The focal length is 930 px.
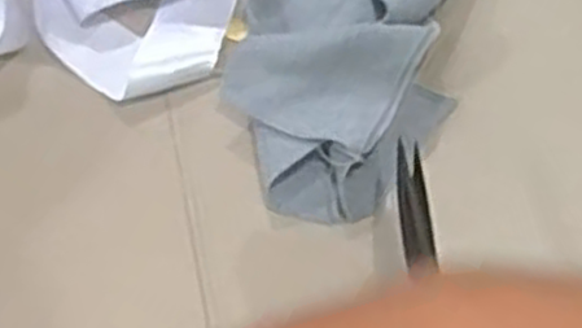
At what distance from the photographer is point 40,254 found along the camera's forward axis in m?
0.567

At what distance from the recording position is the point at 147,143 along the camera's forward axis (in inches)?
22.99

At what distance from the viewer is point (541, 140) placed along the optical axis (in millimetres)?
575

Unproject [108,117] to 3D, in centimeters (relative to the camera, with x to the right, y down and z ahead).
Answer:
(-11.2, -2.9, 59.2)

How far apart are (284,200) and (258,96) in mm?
63

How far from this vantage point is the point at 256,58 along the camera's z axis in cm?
55.7

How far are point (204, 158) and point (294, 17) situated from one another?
0.108m

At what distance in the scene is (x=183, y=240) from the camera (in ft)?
1.827

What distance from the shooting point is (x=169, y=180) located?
57.2cm

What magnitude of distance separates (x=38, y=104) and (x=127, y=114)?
0.061 metres

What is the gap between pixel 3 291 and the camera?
560 millimetres

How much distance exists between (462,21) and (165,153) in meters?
0.204

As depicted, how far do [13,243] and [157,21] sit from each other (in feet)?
0.530

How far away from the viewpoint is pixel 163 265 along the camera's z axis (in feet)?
1.818

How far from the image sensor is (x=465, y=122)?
22.31 inches

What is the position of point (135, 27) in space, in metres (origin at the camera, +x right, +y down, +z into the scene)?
(-0.101, -0.089, 0.621)

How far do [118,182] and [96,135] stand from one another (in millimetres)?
36

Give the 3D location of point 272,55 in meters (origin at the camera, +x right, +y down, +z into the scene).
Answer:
(-0.010, -0.065, 0.553)
